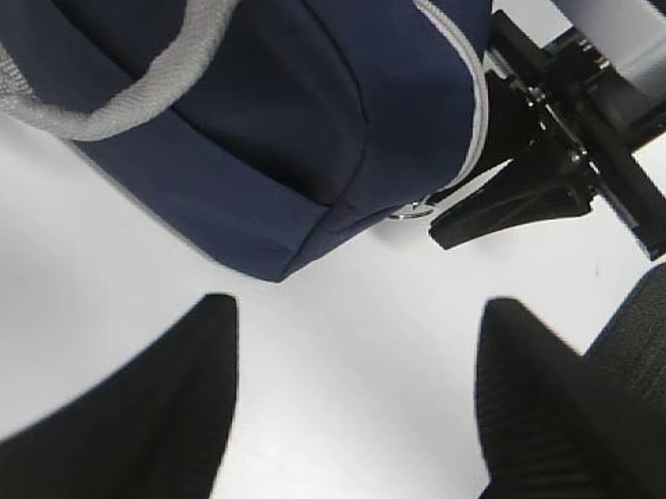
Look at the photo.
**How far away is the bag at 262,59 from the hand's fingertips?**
0.111 meters

